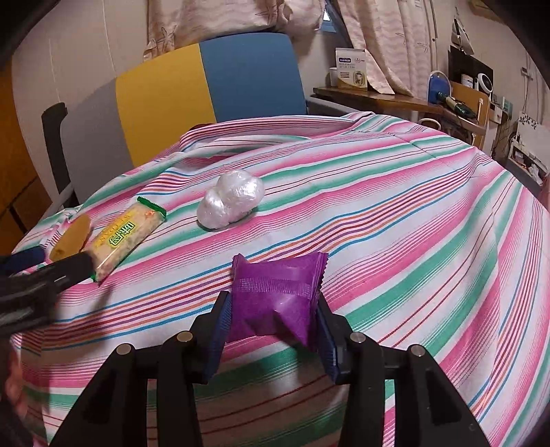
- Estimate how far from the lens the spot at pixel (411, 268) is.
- approximately 13 cm
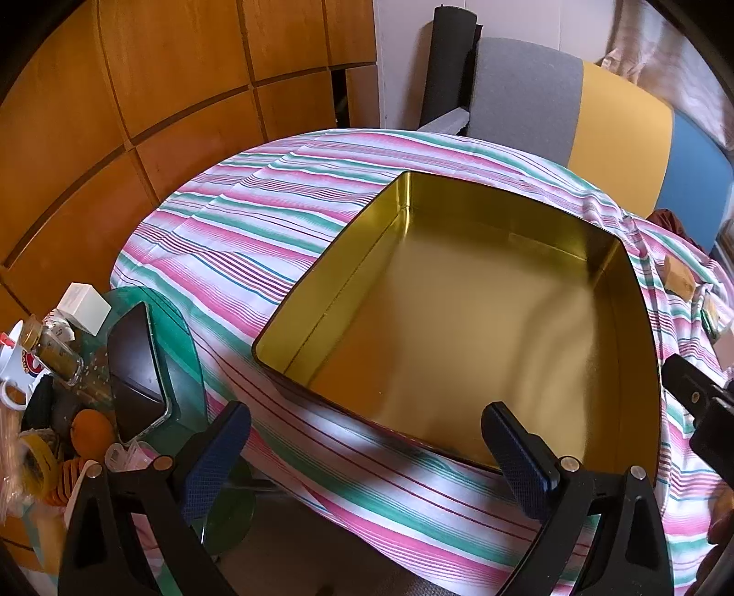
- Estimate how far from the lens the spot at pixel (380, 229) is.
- approximately 29 cm
